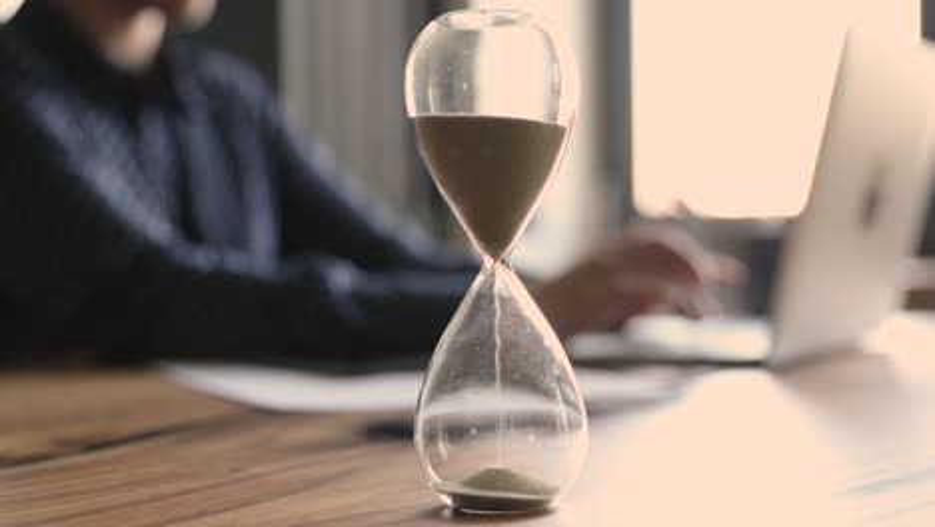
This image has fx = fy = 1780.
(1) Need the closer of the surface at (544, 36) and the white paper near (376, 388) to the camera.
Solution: surface at (544, 36)
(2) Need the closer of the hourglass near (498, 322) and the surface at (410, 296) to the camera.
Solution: hourglass near (498, 322)
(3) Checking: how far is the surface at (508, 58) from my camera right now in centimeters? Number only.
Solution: 62.8
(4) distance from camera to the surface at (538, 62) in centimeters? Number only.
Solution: 62.7
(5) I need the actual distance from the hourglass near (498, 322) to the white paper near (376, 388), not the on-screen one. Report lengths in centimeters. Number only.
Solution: 24.9
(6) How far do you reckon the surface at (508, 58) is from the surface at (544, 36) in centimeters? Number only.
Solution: 1.7
